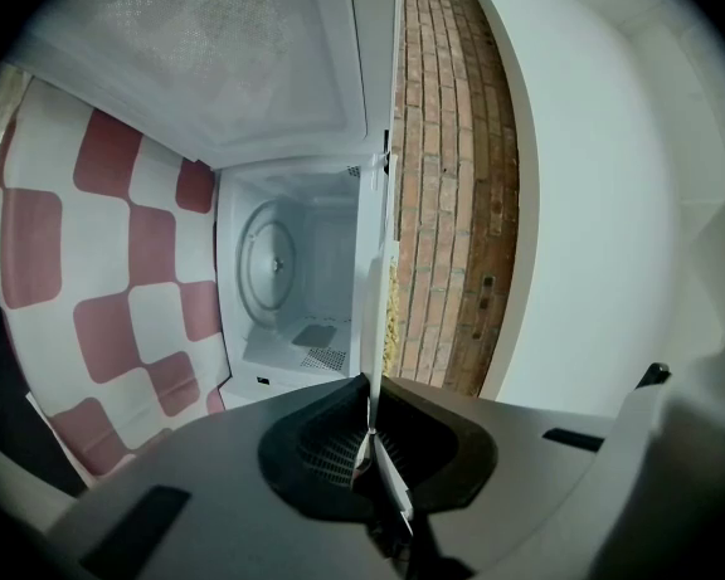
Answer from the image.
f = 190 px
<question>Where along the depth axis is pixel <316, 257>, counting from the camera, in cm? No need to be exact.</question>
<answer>47 centimetres</answer>
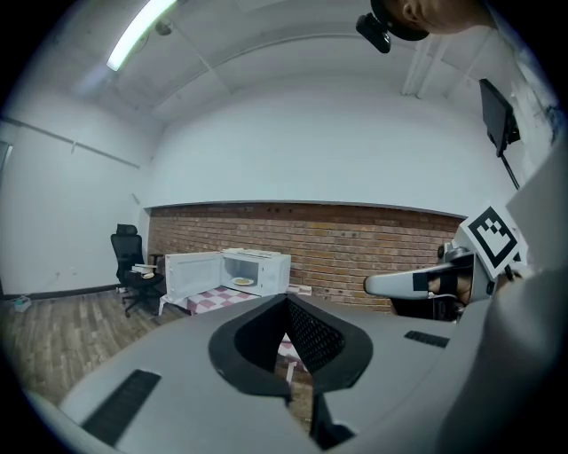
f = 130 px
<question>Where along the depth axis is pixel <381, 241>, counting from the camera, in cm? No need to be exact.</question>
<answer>92 centimetres</answer>
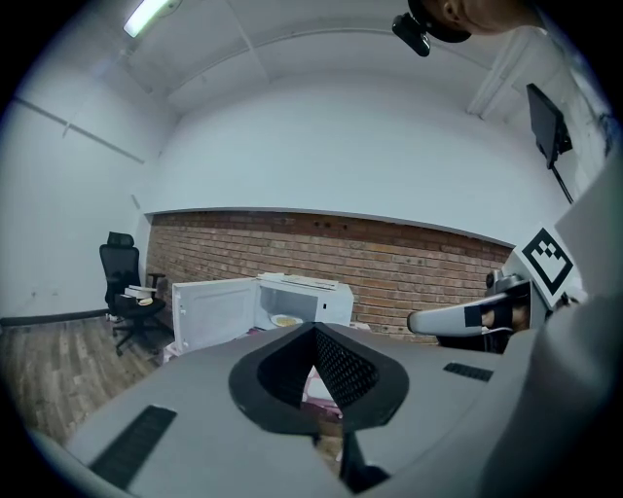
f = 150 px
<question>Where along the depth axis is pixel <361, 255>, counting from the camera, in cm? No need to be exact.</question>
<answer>92 centimetres</answer>
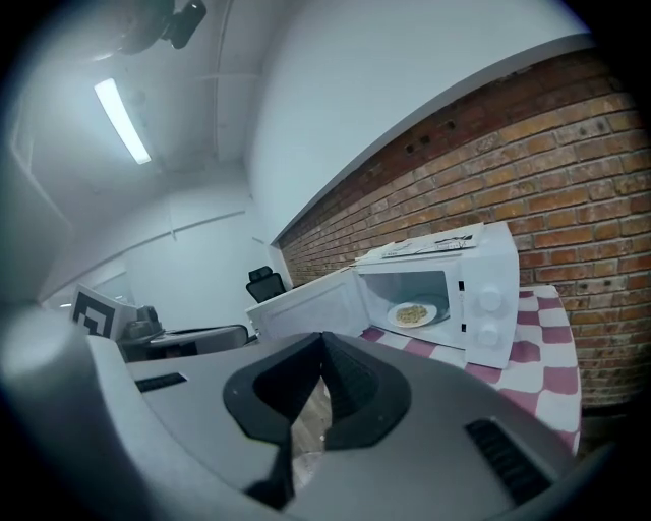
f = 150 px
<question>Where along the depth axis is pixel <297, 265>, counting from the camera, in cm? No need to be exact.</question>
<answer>210 centimetres</answer>
